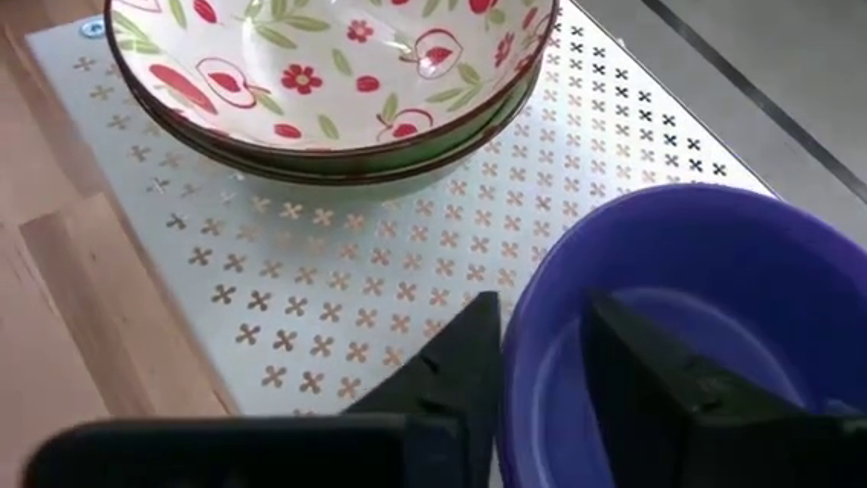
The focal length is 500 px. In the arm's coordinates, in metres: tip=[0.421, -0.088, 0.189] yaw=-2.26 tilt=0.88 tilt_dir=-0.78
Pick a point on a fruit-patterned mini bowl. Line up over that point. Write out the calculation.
Fruit-patterned mini bowl: at (314, 54)
Going straight down, the gripper lands at: (538, 325)
Error right in the picture ≈ -0.076 m
Error up in the picture ≈ 0.105 m
Picture right, in the arm's axes = (cos(yaw), sin(yaw)) = (cos(-2.26), sin(-2.26)) = (-0.636, -0.772)
Picture up, in the arm's axes = (-sin(yaw), cos(yaw)) = (0.772, -0.636)
Move = error right · picture right + error up · picture up = -0.076 · (-0.636, -0.772) + 0.105 · (0.772, -0.636) = (0.129, -0.008) m
New position = tip + move = (0.421, -0.088) + (0.129, -0.008) = (0.550, -0.096) m
Length of the move = √(0.129² + (-0.008)²) = 0.129 m
Lined up before moving (within 0.02 m)? 0.129 ≥ 0.02, so no
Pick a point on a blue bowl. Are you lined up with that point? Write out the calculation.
Blue bowl: at (725, 263)
Going straight down, the gripper lands at: (538, 325)
Error right in the picture ≈ 0.063 m
Error up in the picture ≈ 0.029 m
Picture right, in the arm's axes = (cos(yaw), sin(yaw)) = (cos(-2.26), sin(-2.26)) = (-0.636, -0.772)
Picture up, in the arm's axes = (-sin(yaw), cos(yaw)) = (0.772, -0.636)
Move = error right · picture right + error up · picture up = 0.063 · (-0.636, -0.772) + 0.029 · (0.772, -0.636) = (-0.018, -0.067) m
New position = tip + move = (0.421, -0.088) + (-0.018, -0.067) = (0.403, -0.155) m
Length of the move = √((-0.018)² + (-0.067)²) = 0.069 m
Lined up (within 0.02 m)? 0.069 ≥ 0.02, so no
